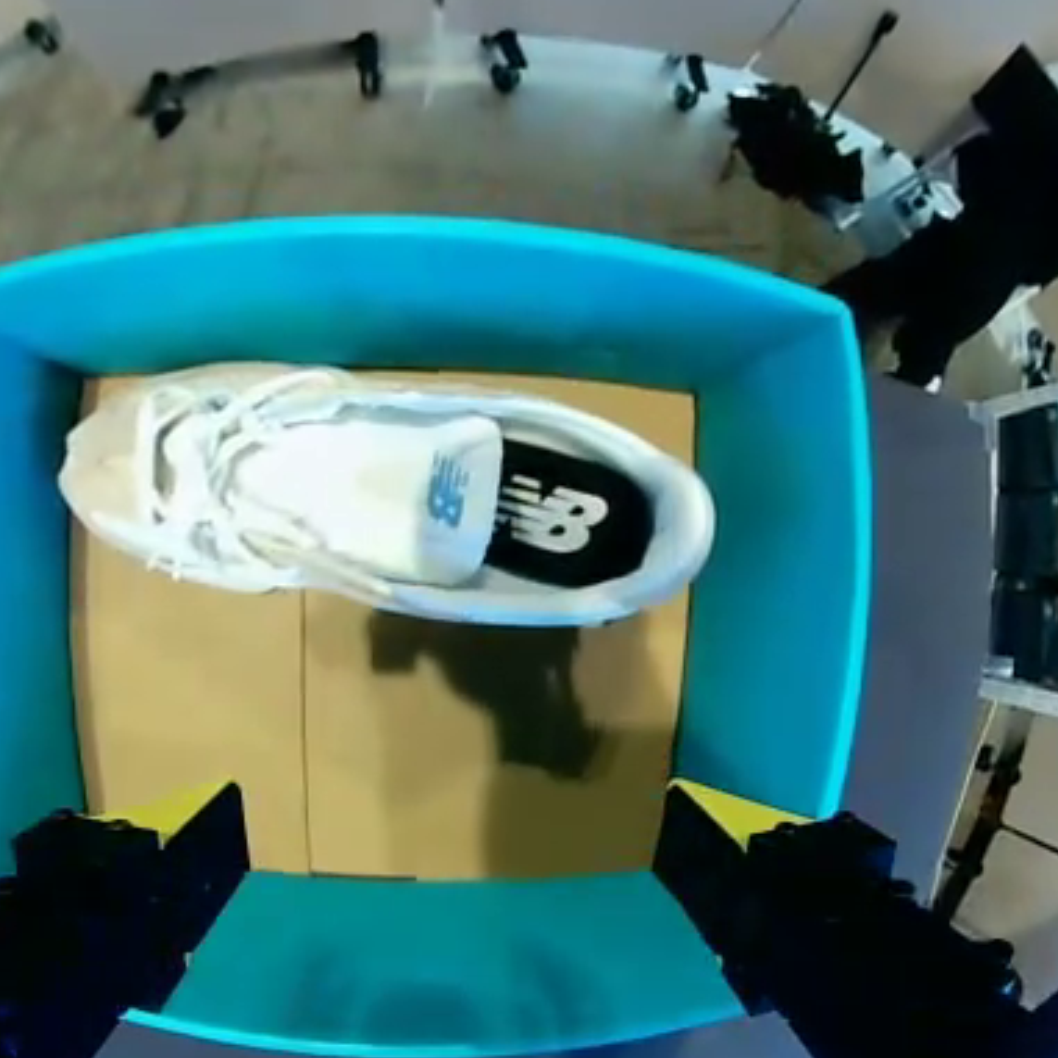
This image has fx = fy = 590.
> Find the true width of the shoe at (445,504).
3 in.
